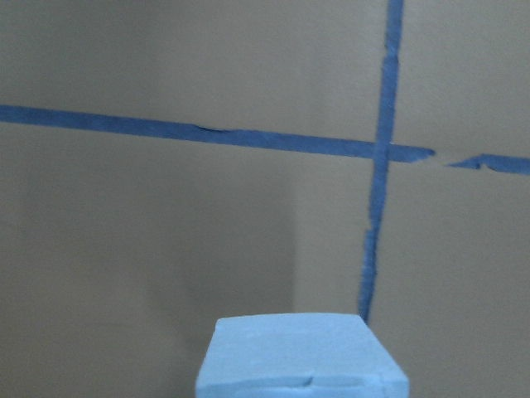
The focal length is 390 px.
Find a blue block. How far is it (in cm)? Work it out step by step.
Pixel: (277, 356)
Endpoints: (206, 355), (389, 355)
Span in pixels = 389 - 206 = 183 px
Actual span ≈ 6.4 cm
Depth = focal length × actual span / span in pixels = 390 × 6.4 / 183 = 13.6 cm
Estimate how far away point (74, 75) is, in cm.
22.1
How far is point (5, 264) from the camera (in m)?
0.216
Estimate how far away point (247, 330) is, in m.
0.152
